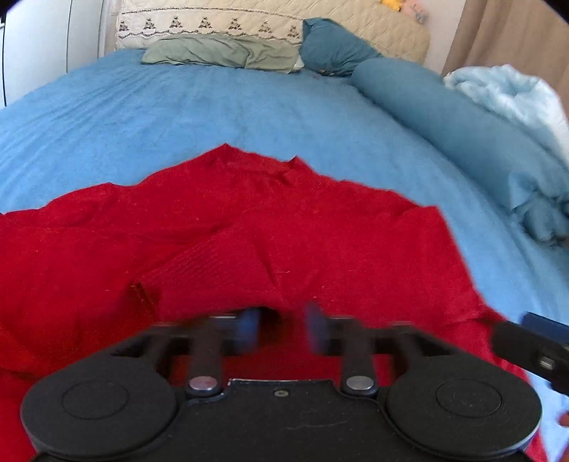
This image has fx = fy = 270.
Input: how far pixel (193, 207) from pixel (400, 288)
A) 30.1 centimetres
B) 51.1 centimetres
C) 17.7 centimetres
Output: C) 17.7 centimetres
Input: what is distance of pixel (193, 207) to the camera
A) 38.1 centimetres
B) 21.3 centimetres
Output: B) 21.3 centimetres
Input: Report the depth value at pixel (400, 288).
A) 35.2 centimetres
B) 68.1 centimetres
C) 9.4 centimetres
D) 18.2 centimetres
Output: D) 18.2 centimetres
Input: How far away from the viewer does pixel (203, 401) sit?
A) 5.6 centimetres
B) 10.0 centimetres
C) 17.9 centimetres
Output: A) 5.6 centimetres
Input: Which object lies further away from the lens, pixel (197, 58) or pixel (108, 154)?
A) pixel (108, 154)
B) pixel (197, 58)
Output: B) pixel (197, 58)
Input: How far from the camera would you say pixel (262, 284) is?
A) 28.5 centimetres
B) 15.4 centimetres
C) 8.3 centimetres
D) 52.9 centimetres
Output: B) 15.4 centimetres
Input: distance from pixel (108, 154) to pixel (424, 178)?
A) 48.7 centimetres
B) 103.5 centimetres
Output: A) 48.7 centimetres
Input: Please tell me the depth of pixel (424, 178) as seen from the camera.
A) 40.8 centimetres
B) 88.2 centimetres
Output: A) 40.8 centimetres
